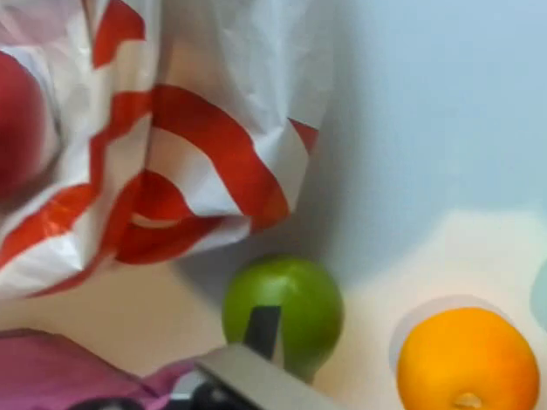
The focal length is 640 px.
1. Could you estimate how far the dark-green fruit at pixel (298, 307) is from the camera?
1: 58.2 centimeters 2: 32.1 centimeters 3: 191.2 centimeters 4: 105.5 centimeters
2
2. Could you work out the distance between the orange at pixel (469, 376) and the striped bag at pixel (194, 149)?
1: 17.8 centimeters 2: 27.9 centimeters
1
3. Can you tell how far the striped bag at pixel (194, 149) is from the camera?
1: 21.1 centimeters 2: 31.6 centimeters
2
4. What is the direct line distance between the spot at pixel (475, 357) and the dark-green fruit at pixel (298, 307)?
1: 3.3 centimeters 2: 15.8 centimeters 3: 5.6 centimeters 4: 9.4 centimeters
4
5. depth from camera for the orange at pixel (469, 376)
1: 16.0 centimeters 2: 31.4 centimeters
2
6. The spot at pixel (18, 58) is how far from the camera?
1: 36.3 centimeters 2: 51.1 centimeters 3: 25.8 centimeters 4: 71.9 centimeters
1
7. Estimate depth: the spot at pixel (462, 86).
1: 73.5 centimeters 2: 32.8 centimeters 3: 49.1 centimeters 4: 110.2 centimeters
2
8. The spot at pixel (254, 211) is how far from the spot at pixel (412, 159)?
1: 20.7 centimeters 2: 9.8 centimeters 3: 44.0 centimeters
2
